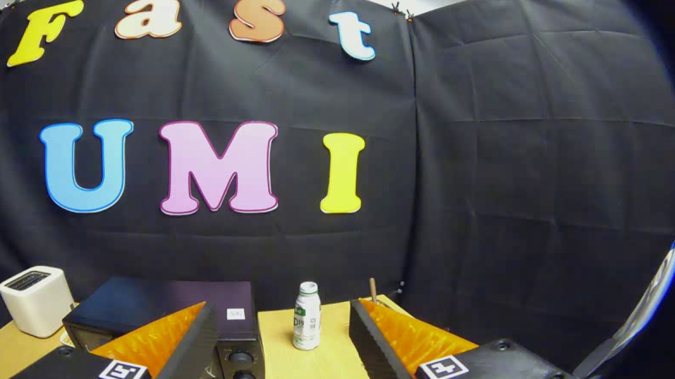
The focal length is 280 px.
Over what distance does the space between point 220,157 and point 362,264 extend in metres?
0.732

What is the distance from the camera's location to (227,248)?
0.847 metres

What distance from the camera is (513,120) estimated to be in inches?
35.17

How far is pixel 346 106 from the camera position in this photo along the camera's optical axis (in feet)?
3.520

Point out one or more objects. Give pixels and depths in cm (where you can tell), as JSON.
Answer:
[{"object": "white pop-up toaster", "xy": [36, 300]}, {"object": "thin wooden stick", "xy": [373, 289]}, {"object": "small white bottle", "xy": [307, 315], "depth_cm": 55.1}]

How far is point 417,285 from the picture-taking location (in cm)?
116.1

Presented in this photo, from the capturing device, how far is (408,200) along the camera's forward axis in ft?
4.082

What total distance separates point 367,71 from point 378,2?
0.564m

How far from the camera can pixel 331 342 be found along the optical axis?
0.579 m

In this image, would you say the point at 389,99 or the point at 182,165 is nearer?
the point at 182,165

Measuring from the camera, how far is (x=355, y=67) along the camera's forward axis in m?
1.102

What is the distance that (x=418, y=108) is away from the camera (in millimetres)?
1235

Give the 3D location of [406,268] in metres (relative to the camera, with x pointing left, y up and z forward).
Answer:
(-0.330, -0.413, 1.229)

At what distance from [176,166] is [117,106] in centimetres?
31.7

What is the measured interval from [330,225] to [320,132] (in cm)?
39.3

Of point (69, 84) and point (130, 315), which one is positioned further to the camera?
point (69, 84)

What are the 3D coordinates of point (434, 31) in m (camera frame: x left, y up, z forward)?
(-0.520, 0.869, 1.111)

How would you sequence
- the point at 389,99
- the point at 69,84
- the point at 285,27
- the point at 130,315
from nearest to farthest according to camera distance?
1. the point at 130,315
2. the point at 69,84
3. the point at 285,27
4. the point at 389,99
